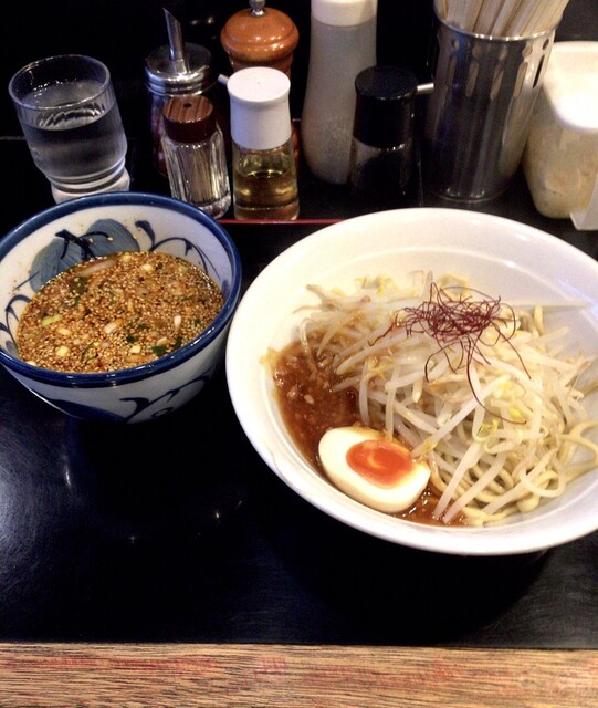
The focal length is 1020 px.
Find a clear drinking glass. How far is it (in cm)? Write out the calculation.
Position in the image: (72, 124)
Opposite edges: (45, 59), (98, 191)
Size in pixels = √((98 - 45)² + (191 - 59)²) = 142 px
Actual size ≈ 9.4 cm
Depth = focal length × actual size / size in pixels = 1020 × 9.4 / 142 = 67.5 cm
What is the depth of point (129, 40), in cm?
70.4
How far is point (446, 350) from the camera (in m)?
0.569
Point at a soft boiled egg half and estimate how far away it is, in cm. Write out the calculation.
Position in the image: (373, 468)
Opposite edges: (320, 440), (420, 493)
Size in pixels = √((420 - 320)² + (493 - 440)²) = 113 px
Actual size ≈ 6.0 cm
Depth = focal length × actual size / size in pixels = 1020 × 6.0 / 113 = 54.2 cm
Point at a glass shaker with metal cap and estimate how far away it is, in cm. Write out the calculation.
Position in the image: (178, 82)
Opposite edges: (165, 175), (178, 22)
Size in pixels = √((178 - 165)² + (175 - 22)²) = 154 px
Actual size ≈ 9.9 cm
Depth = focal length × actual size / size in pixels = 1020 × 9.9 / 154 = 65.6 cm
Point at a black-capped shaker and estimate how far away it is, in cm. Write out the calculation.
Position in the image: (383, 132)
Opposite edges: (379, 199), (387, 66)
Size in pixels = √((387 - 379)² + (199 - 66)²) = 133 px
Actual size ≈ 8.2 cm
Depth = focal length × actual size / size in pixels = 1020 × 8.2 / 133 = 62.9 cm
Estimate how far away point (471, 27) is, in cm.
61.0
